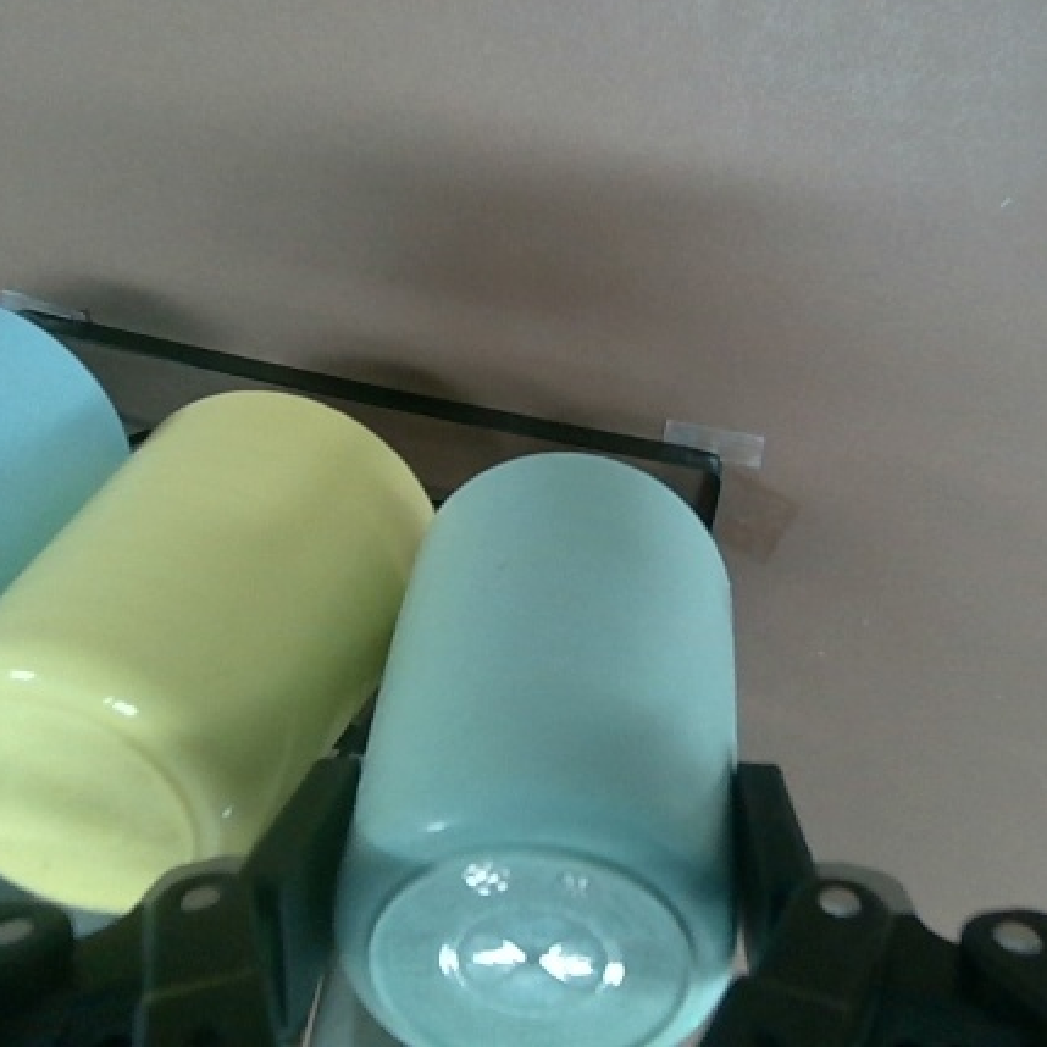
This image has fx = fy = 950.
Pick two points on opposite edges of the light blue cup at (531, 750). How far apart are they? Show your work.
True size ~ 5.5 cm
Edges: (369, 748), (735, 753)
Size in the image = sqrt((735 - 369)**2 + (753 - 748)**2) = 366 px
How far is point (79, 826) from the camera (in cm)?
14.9
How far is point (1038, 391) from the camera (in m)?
0.28
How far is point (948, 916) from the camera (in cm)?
34.5
